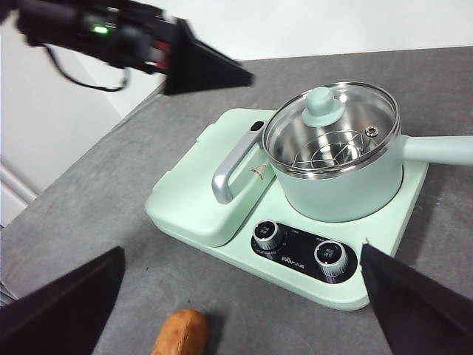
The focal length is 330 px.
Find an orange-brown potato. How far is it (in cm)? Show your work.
Location: (179, 333)
Opposite edges: (160, 331), (207, 331)
Apparent span = 207 - 160 = 47 px
Real span ≈ 5.6 cm
Depth = focal length · real span / apparent span = 330 · 5.6 / 47 = 39.3 cm
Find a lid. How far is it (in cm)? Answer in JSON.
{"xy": [329, 129], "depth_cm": 38.5}
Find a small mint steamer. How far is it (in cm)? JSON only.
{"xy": [340, 186], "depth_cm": 35.9}
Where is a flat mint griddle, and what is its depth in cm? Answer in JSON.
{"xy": [200, 186], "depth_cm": 49.4}
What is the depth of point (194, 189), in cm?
49.4
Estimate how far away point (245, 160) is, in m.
0.47
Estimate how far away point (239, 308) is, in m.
0.43
